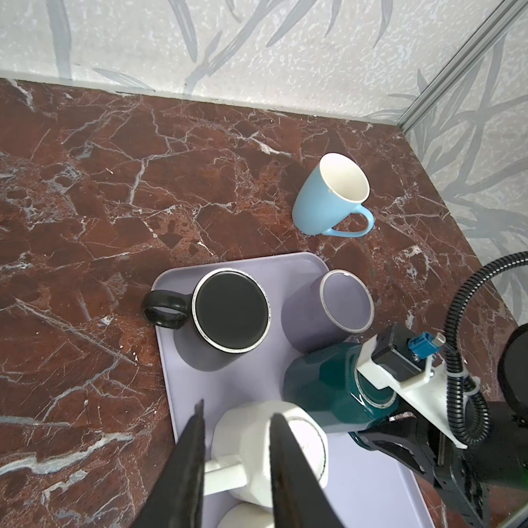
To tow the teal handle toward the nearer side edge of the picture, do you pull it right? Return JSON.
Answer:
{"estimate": "yes"}
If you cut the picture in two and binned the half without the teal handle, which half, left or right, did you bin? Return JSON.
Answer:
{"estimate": "left"}
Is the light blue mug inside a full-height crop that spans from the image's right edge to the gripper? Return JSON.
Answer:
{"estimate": "yes"}
